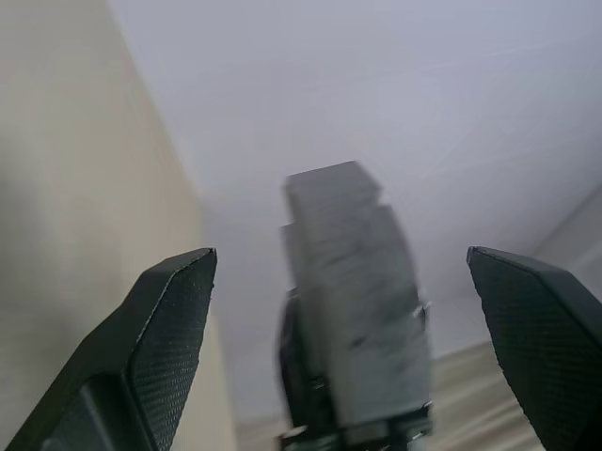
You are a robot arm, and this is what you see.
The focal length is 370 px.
> Along the viewing direction, how far away is the spot at <147, 422>?
62 mm
> Along the viewing direction, how far away is the spot at <331, 251>?
105 mm
> Along the viewing direction, how far away is the spot at <158, 349>?
66 mm
> Along the viewing direction, how far away is the spot at <314, 189>?
121 mm
> Along the viewing direction, how far away is the spot at <134, 313>?
66 mm
> Along the viewing direction, how far away is the spot at <196, 351>?
87 mm
